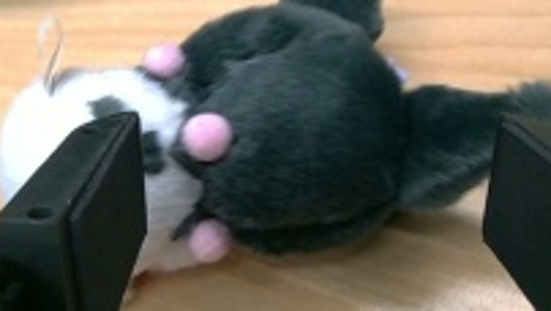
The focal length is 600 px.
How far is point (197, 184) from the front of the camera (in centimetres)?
13.4

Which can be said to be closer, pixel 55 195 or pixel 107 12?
pixel 55 195

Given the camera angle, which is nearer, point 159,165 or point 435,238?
point 159,165

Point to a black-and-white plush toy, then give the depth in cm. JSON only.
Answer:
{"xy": [276, 140], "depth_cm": 13.1}

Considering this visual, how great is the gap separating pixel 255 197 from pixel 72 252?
0.07m

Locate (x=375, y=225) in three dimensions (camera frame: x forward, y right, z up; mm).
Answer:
(150, 25, -17)

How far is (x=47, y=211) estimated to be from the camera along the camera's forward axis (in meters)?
0.07

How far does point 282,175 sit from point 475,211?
6.0cm

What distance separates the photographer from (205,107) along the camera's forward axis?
129 millimetres

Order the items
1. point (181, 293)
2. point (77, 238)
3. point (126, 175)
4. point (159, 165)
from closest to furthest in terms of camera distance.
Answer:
point (77, 238) < point (126, 175) < point (159, 165) < point (181, 293)

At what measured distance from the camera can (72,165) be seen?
3.22 inches

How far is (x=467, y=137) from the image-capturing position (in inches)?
5.08

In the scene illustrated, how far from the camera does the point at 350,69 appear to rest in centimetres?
12.9

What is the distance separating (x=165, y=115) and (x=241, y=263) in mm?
49

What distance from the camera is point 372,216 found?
14.7 cm

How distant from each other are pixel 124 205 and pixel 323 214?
5.9 cm

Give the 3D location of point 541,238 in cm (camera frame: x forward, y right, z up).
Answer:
(8.6, 3.8, -1.2)

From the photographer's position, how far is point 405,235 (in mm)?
158
